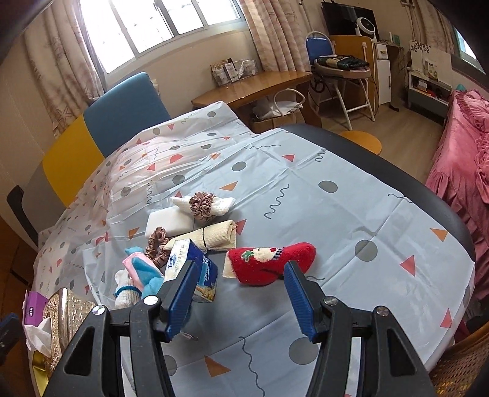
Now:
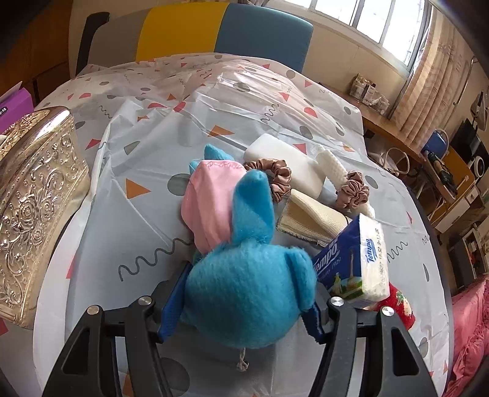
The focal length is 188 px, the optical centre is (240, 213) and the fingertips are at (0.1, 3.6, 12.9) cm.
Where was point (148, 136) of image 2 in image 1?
[105, 265]
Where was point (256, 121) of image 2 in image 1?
[145, 207]
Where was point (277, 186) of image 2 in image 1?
[161, 245]
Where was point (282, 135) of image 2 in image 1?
[164, 199]
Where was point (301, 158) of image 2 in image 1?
[171, 212]
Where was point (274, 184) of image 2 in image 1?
[160, 245]
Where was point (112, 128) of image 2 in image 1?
[88, 275]
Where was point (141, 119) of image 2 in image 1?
[98, 256]
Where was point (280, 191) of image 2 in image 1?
[162, 248]
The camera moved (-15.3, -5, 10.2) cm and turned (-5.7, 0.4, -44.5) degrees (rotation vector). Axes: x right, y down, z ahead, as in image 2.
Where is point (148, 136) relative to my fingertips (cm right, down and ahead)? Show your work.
In image 1: (105, 265)
Lens distortion: too large to triangulate
Depth ≈ 19.9 cm
Right of the camera ≈ -11.4 cm
Down from the camera ≈ -9.5 cm
From the fingertips = (right, down, depth) - fingertips = (-11.4, -9.5, 19.9) - (0.1, 3.6, 12.9) = (-11.5, -13.1, 7.0) cm
Would the fingertips close on that exact spot? no
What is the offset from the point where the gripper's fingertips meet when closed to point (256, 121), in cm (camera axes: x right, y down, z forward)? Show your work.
In image 1: (145, 207)
Lens distortion: too large to triangulate
Depth ≈ 26.0 cm
Right of the camera ≈ 2.5 cm
Down from the camera ≈ -13.9 cm
From the fingertips = (right, down, depth) - fingertips = (2.5, -13.9, 26.0) - (0.1, 3.6, 12.9) = (2.4, -17.5, 13.1) cm
Would the fingertips close on that exact spot? no
